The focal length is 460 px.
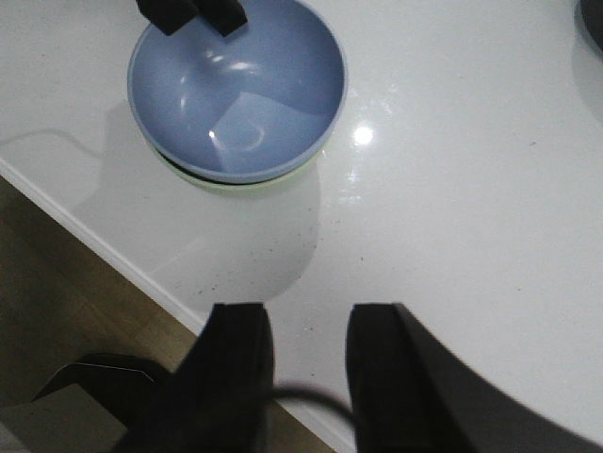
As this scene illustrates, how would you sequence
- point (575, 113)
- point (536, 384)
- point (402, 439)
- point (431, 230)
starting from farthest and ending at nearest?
point (575, 113) → point (431, 230) → point (536, 384) → point (402, 439)

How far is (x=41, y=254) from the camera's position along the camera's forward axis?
1.092m

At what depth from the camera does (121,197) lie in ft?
1.151

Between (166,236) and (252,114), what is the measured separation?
0.113 metres

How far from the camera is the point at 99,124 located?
0.376 m

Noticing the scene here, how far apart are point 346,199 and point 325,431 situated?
0.160 metres

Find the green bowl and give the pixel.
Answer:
(246, 186)

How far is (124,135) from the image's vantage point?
0.372m

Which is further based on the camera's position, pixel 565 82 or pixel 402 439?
pixel 565 82

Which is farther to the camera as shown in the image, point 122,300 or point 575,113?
point 122,300

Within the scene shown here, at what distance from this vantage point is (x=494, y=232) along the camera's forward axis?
34.3 centimetres

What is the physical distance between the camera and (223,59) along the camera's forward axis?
345mm

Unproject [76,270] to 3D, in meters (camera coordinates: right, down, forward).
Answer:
(-0.511, 0.126, 1.077)

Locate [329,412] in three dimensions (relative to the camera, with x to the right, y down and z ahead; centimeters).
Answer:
(2.0, 12.5, 29.7)

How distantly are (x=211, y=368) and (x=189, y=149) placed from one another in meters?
0.263

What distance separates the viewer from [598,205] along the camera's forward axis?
352 millimetres

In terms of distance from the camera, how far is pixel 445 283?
32.8cm

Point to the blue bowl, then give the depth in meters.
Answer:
(238, 90), 0.356 meters

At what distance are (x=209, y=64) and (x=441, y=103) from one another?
0.623 ft
